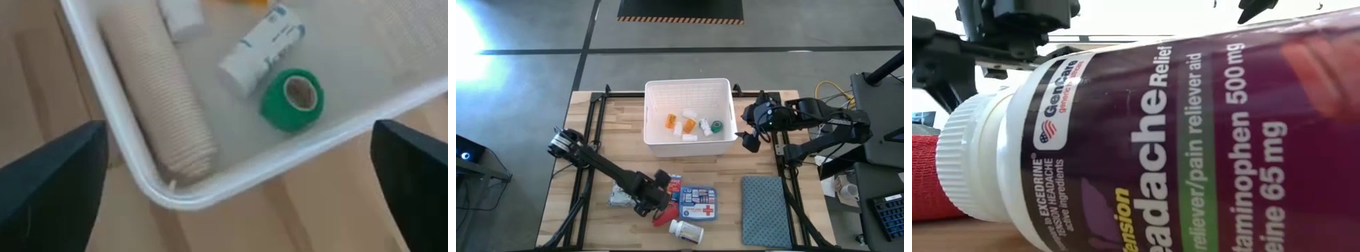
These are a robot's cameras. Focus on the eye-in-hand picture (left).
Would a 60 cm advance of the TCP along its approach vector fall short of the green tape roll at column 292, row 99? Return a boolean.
false
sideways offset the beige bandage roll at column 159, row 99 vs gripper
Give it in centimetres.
left: 5.4 cm
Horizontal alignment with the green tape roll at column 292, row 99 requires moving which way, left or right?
right
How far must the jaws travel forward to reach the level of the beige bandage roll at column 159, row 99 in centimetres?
23.5 cm
